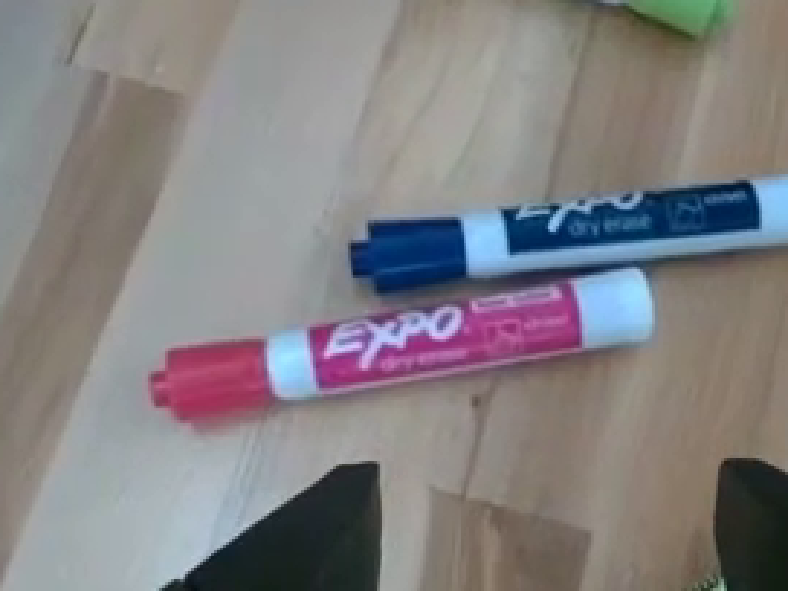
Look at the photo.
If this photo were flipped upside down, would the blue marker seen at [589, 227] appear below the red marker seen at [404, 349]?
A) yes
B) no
A)
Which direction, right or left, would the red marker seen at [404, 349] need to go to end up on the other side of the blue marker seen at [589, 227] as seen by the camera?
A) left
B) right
B)
